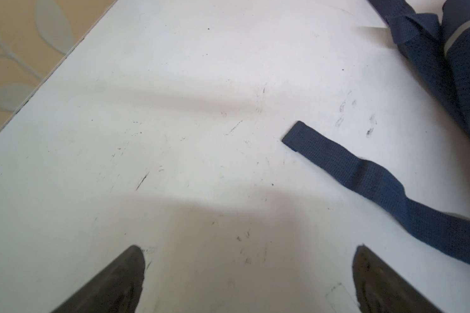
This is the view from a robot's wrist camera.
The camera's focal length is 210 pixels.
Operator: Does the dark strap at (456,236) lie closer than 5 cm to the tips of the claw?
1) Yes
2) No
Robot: 2) No
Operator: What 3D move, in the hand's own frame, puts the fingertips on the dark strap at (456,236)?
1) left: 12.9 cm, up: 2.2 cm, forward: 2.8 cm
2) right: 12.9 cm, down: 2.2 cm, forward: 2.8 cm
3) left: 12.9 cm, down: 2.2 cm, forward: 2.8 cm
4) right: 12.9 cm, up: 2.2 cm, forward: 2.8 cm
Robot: 2) right: 12.9 cm, down: 2.2 cm, forward: 2.8 cm
